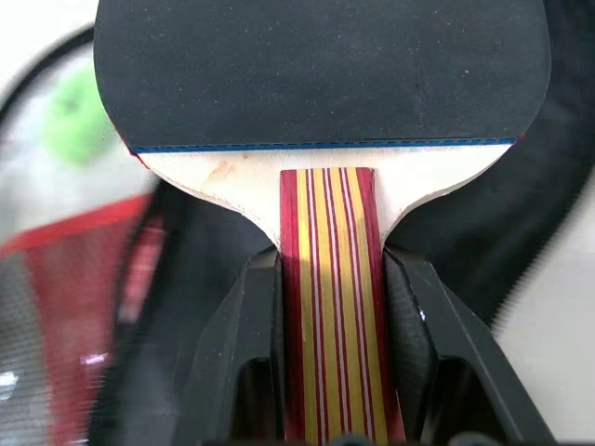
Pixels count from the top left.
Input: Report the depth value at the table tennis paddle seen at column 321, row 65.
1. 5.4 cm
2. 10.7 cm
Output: 2
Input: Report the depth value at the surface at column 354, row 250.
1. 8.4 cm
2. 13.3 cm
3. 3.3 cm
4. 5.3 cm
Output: 1
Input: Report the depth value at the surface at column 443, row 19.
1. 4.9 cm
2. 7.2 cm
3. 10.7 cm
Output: 3
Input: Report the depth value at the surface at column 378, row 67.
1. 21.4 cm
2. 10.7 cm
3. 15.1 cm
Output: 2
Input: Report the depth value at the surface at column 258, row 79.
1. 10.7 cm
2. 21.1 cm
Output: 1
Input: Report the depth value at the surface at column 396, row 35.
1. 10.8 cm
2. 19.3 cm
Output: 1
